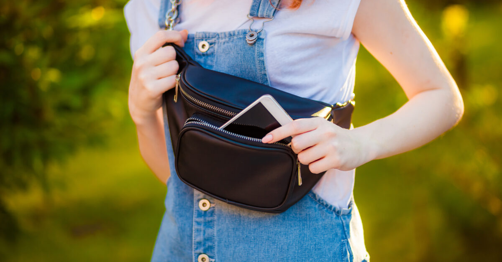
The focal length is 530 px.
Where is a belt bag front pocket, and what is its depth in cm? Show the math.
Position in the image: (235, 165)
Endpoints: (178, 141), (293, 189)
Size in pixels = √((293 − 178)² + (189 − 141)²) = 125 px
True size ≈ 18.6 cm
Distance = focal length × true size ÷ size in pixels = 530 × 18.6 ÷ 125 = 78.9 cm
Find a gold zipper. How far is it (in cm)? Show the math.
Position in the image: (201, 102)
Endpoints: (176, 89), (233, 116)
Size in pixels = √((233 − 176)² + (116 − 89)²) = 63 px
True size ≈ 9.5 cm
Distance = focal length × true size ÷ size in pixels = 530 × 9.5 ÷ 63 = 79.9 cm
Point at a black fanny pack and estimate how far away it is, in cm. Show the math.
Position in the image: (238, 144)
Endpoints: (166, 92), (312, 186)
Size in pixels = √((312 − 166)² + (186 − 92)²) = 174 px
True size ≈ 26.3 cm
Distance = focal length × true size ÷ size in pixels = 530 × 26.3 ÷ 174 = 80.1 cm
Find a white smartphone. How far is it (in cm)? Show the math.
Position in the image: (262, 115)
Endpoints: (220, 126), (288, 114)
Size in pixels = √((288 − 220)² + (126 − 114)²) = 69 px
True size ≈ 10.2 cm
Distance = focal length × true size ÷ size in pixels = 530 × 10.2 ÷ 69 = 78.3 cm
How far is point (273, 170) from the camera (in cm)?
78.4
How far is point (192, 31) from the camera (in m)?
0.90
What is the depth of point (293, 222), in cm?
83.5
